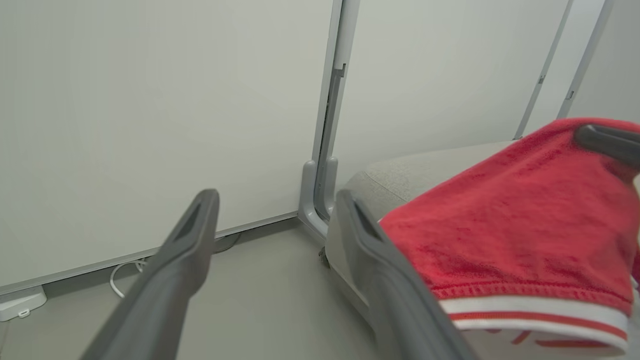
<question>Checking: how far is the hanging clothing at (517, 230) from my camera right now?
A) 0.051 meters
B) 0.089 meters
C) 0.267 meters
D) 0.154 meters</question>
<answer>D) 0.154 meters</answer>
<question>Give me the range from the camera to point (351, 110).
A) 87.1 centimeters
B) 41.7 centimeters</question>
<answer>A) 87.1 centimeters</answer>
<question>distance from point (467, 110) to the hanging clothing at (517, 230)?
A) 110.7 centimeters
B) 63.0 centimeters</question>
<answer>A) 110.7 centimeters</answer>
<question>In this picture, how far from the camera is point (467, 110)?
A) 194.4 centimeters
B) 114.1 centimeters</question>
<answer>B) 114.1 centimeters</answer>
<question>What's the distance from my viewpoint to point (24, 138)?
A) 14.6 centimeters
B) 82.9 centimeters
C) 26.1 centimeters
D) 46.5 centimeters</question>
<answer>D) 46.5 centimeters</answer>
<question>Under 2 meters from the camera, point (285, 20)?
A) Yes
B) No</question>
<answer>A) Yes</answer>
